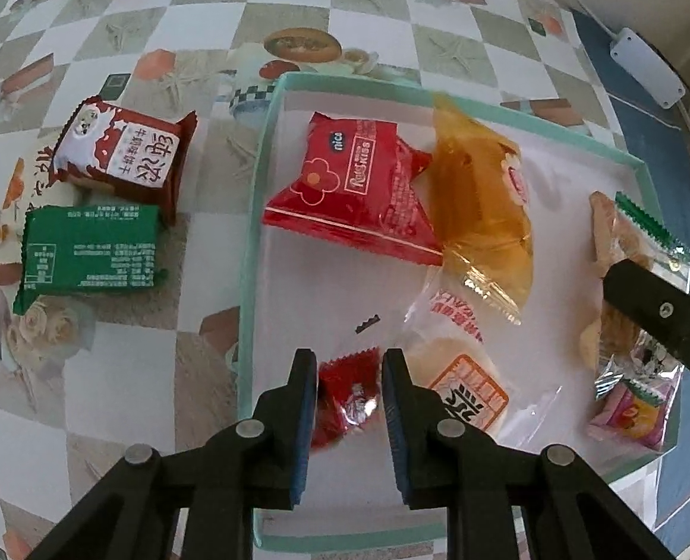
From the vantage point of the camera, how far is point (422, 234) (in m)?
0.15

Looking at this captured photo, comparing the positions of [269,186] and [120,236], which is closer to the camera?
[120,236]

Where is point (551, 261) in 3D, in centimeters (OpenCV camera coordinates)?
(13.3, -1.1, 20.8)

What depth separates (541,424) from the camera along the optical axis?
0.600 feet

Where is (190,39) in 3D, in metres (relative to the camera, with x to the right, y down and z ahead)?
(-0.111, -0.172, 0.203)

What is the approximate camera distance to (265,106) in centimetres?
20.0

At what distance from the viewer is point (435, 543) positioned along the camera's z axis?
16.0 centimetres

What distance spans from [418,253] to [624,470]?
0.21 metres

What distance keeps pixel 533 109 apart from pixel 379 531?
1.007 feet

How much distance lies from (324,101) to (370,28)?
10.4 centimetres

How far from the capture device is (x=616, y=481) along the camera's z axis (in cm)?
18.4

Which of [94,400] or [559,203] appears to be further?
[559,203]

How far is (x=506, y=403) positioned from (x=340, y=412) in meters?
0.07

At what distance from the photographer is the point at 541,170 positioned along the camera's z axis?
0.22 m

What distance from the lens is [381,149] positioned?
0.499 ft

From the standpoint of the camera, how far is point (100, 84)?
0.18m
